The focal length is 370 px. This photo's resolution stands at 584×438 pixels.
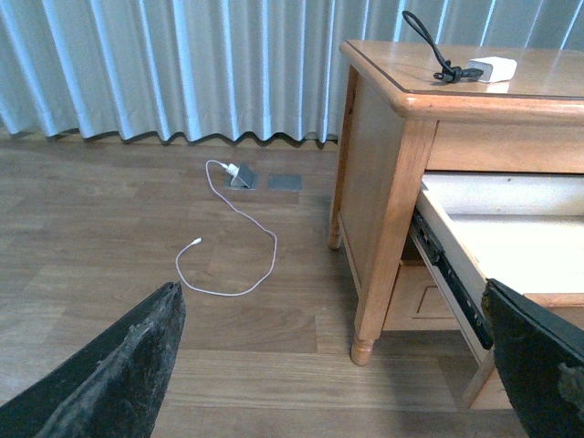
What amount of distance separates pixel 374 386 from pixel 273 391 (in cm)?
18.5

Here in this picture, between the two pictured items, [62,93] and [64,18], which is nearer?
[64,18]

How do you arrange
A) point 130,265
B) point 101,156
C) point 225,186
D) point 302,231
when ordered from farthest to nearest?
point 101,156 → point 225,186 → point 302,231 → point 130,265

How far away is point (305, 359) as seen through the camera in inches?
27.89

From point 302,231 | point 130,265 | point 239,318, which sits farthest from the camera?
point 302,231

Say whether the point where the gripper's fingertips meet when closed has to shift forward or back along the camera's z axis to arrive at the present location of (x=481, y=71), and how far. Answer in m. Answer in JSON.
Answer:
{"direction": "forward", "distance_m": 0.333}

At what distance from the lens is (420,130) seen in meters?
0.41

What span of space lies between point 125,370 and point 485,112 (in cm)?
43.0

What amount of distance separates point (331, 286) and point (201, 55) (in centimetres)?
105.8

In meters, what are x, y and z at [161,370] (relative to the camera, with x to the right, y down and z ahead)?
(-0.032, 0.036, 0.090)

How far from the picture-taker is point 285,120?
1.57 meters

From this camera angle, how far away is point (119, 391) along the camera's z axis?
0.236 ft

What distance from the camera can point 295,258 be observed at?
3.189ft

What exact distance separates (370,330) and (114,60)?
1.39 m

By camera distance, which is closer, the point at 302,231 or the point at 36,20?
the point at 302,231

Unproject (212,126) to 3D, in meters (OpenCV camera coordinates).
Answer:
(-0.345, -0.425, 1.579)

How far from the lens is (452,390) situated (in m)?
0.66

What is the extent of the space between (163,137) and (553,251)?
1474 millimetres

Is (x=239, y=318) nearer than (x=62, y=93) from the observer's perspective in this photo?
Yes

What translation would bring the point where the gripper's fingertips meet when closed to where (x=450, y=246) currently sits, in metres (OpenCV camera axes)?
(0.167, 0.004, 0.300)

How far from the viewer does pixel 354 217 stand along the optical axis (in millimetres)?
729

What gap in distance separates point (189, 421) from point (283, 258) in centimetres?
46.2

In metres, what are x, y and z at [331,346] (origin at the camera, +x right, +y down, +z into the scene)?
(0.081, 0.247, 0.736)

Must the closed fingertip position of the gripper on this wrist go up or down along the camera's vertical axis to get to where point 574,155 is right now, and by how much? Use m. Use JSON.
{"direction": "up", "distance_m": 0.106}

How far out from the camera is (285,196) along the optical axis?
4.100 feet

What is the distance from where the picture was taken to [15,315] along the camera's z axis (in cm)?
78.3

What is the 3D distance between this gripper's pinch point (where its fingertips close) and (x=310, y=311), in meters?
0.74
